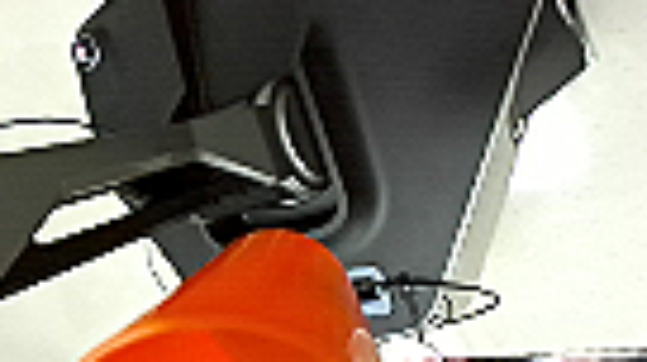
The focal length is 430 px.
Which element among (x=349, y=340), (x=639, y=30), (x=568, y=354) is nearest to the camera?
(x=349, y=340)

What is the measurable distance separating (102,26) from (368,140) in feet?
1.573

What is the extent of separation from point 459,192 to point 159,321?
14.25 inches

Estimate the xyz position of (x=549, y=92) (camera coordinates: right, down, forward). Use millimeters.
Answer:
(230, -90, 453)

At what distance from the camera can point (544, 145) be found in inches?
26.23

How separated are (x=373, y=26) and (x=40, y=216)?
13.53 inches

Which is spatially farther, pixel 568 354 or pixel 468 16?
pixel 568 354

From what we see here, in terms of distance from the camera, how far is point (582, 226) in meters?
0.672

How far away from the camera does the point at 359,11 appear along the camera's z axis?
0.445 metres

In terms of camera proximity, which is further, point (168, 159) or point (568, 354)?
point (568, 354)

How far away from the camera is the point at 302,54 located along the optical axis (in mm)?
446

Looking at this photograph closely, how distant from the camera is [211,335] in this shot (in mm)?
152

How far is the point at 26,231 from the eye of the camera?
0.735 ft

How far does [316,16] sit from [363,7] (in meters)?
0.054

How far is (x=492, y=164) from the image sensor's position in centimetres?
42.3

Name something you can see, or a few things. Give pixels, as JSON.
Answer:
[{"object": "orange bowl", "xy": [245, 331]}]

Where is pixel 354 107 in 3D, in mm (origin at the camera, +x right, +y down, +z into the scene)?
(32, -78, 455)

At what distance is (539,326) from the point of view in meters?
0.735
